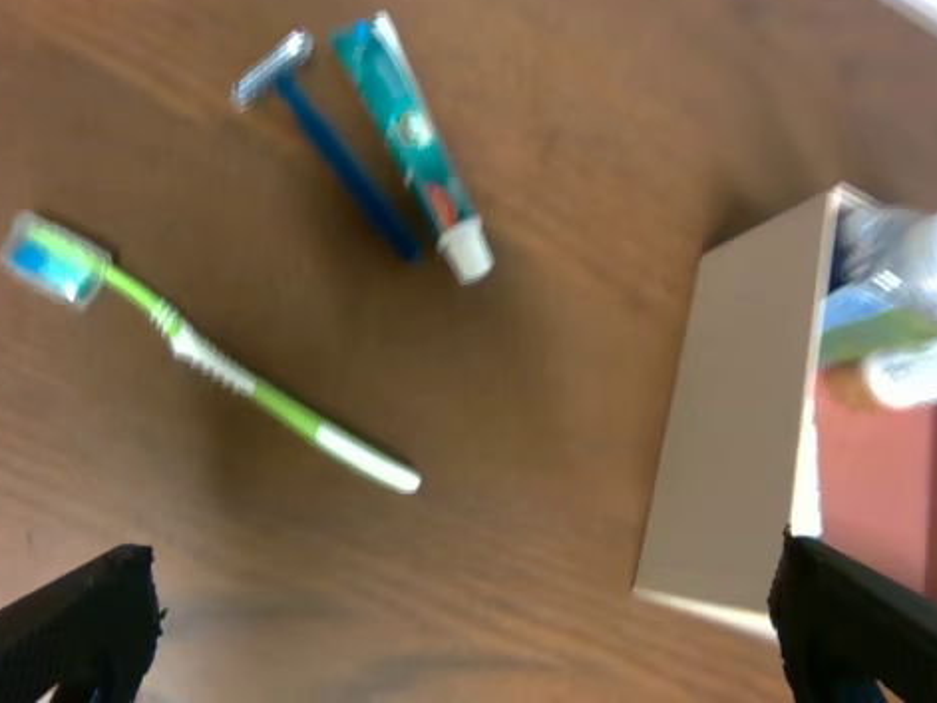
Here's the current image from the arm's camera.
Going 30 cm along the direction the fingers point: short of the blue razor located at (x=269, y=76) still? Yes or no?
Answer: No.
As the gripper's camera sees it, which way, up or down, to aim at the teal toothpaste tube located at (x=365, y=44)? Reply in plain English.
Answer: It has to go up to point at the teal toothpaste tube located at (x=365, y=44).
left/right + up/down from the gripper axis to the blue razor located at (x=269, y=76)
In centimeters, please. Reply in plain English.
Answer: The sideways and vertical offset from the gripper's axis to the blue razor located at (x=269, y=76) is 8.5 cm left and 5.3 cm up.
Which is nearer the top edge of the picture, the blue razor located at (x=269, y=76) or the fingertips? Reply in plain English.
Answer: The blue razor located at (x=269, y=76) is closer to the top edge than the fingertips.
